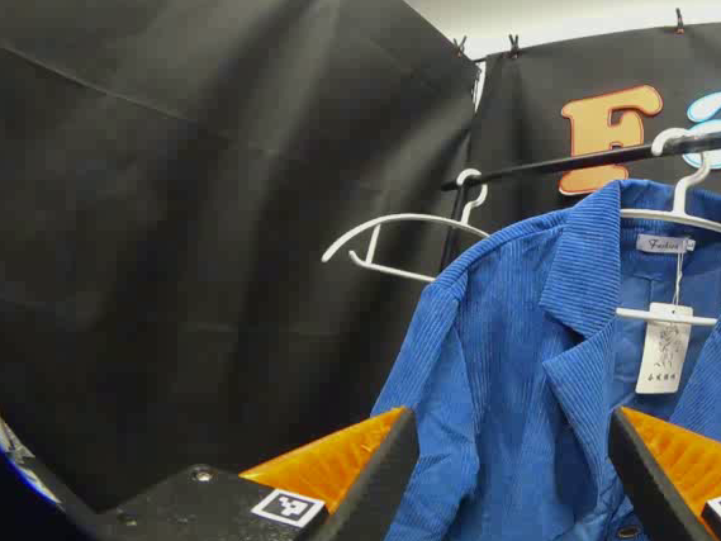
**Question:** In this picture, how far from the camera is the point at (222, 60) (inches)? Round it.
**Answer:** 25

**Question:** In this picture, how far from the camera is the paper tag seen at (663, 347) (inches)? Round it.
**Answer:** 10

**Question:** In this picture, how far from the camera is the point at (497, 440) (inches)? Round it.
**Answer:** 12

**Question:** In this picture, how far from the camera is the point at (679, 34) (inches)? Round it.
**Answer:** 25

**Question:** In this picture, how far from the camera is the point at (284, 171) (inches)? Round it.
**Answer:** 31

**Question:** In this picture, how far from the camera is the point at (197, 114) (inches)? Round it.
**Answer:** 25

